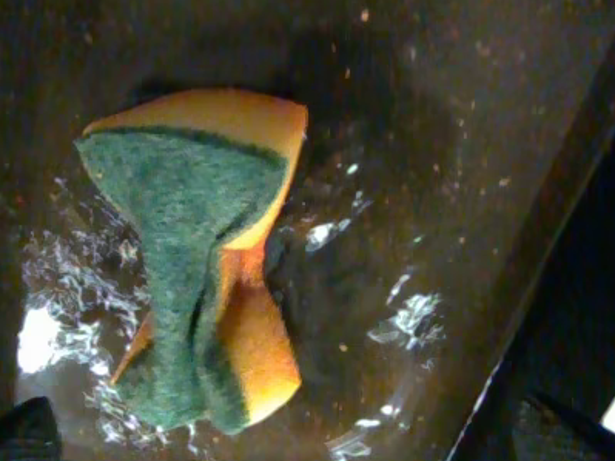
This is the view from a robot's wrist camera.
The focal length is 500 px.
- What's the camera's distance to the small black tray at column 473, row 150 (millimeters)? Format: JSON
- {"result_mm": 140}
- What's the range from the camera to the surface at column 316, row 276 (millimeters)? Format: JSON
- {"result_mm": 155}
- Find the depth of the surface at column 467, row 321. Report lengths in millimeters. Format: JSON
- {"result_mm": 158}
- Would you say the surface at column 259, row 455 or the surface at column 248, row 330 is farther from the camera? Format: JSON
- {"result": "surface at column 259, row 455"}
- Find the depth of the orange sponge at column 207, row 259. Report lengths in millimeters. Format: JSON
- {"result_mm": 124}
